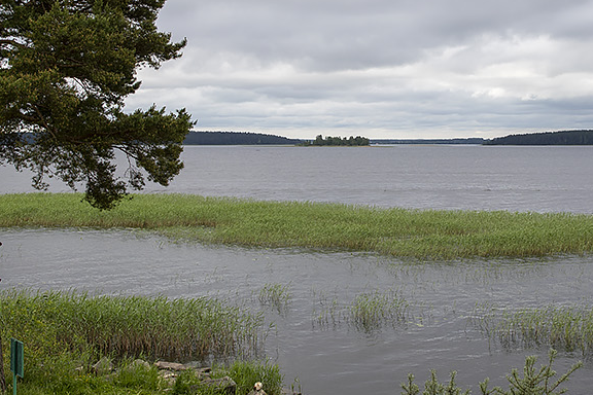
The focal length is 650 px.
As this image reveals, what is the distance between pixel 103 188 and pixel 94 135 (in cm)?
247

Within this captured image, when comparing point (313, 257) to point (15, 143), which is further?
point (313, 257)

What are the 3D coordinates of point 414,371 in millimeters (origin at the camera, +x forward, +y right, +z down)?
(18600, 3328, 4793)

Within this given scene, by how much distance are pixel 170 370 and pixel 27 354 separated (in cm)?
351

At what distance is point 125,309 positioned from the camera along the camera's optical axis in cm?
2228

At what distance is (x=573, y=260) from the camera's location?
33565 mm

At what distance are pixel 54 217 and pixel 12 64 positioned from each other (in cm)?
4235

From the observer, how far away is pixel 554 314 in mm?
22481

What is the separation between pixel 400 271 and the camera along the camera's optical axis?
3204cm

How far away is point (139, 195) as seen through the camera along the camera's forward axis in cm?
6765

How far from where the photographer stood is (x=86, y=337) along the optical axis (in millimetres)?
20832

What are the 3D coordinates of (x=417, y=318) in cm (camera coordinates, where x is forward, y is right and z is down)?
(2381, 440, 428)

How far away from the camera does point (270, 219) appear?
47.4 metres

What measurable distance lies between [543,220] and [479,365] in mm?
27546

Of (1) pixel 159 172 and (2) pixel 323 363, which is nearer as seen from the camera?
(1) pixel 159 172

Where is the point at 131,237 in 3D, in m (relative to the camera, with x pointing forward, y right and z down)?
(44.25, -10.72, 2.45)

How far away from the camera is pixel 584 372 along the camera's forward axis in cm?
1838

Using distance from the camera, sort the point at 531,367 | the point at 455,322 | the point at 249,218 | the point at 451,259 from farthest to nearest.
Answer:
the point at 249,218, the point at 451,259, the point at 455,322, the point at 531,367

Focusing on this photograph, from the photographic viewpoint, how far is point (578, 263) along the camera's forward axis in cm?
3276

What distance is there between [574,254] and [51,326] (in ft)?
88.1

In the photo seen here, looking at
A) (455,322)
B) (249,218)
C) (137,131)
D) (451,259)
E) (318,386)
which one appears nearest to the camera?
(137,131)

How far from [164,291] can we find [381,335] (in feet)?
34.5

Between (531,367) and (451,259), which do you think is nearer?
(531,367)
